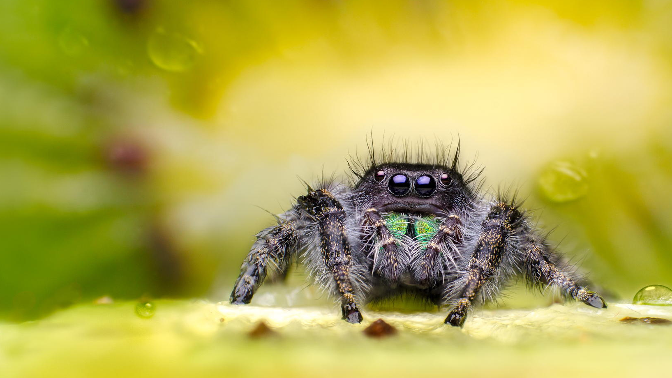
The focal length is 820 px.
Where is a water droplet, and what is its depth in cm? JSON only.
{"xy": [172, 51], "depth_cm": 3.7}
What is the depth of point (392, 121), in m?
0.04
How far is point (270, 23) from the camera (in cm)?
3.8
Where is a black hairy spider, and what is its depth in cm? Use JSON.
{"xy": [409, 239], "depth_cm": 3.1}
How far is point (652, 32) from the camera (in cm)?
3.8
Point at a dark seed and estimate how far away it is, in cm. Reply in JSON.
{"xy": [647, 320], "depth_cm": 2.5}
